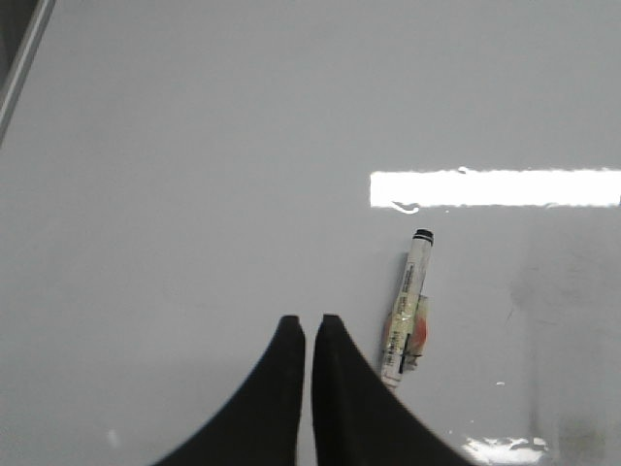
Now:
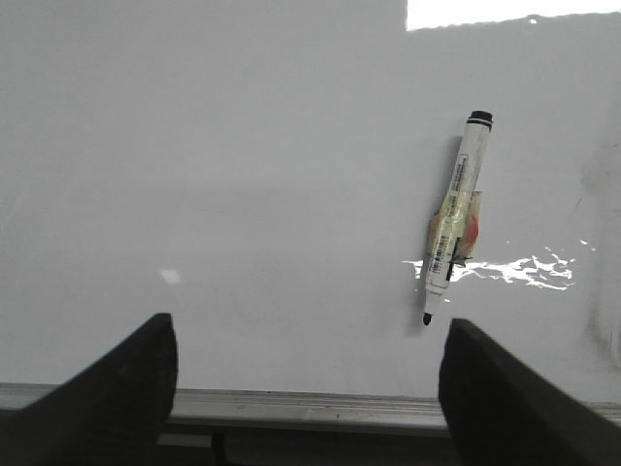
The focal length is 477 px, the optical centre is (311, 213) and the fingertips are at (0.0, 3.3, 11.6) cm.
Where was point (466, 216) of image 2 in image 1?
[414, 316]
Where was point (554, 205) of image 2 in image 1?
[490, 314]
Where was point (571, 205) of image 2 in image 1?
[505, 315]
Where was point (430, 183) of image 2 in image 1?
[384, 289]
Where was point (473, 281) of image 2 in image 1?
[424, 377]
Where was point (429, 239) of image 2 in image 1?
[384, 338]
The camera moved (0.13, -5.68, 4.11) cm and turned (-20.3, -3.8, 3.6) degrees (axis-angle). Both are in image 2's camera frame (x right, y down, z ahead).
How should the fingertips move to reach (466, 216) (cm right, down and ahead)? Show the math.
Match in image 1: (414, 316)
Lens distortion: small
With the camera's turn undone = (414, 316) rotated by (20.3, 3.8, -3.6) degrees = (448, 138)
Parallax in y = 138 - 216 = -78 px
Pixels from centre = 138 - 213 = -75 px
Depth = (focal length * move down - pixels from centre * move ahead) / parallax = (477 * (-5.68) - (-75) * 4.11) / (-78) = (-2709.36 - (-308.25)) / (-78) = -2401.11 / (-78) = 30.8 cm
Right of the camera = (x - centre x) * depth / focal length = (466 - 311) * 30.8 / 477 = 10.0 cm
Down from the camera = (y - centre y) * depth / focal length = (216 - 213) * 30.8 / 477 = 0.2 cm
Offset = (right, down, depth) - fingertips = (10.0, 0.2, 30.8) - (0.0, 3.3, 11.6) = (10.0, -3.1, 19.2) cm
Between the fingers? no
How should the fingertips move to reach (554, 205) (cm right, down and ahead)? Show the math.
Match in image 1: (490, 314)
Lens distortion: small
With the camera's turn undone = (490, 314) rotated by (20.3, 3.8, -3.6) degrees = (527, 131)
Parallax in y = 131 - 205 = -74 px
Pixels from centre = 131 - 213 = -82 px
Depth = (focal length * move down - pixels from centre * move ahead) / parallax = (477 * (-5.68) - (-82) * 4.11) / (-74) = (-2709.36 - (-337.02)) / (-74) = -2372.34 / (-74) = 32.1 cm
Right of the camera: about 16.2 cm
Down from the camera: about -0.6 cm
Offset = (right, down, depth) - fingertips = (16.2, -0.6, 32.1) - (0.0, 3.3, 11.6) = (16.2, -3.9, 20.5) cm
Between the fingers? no
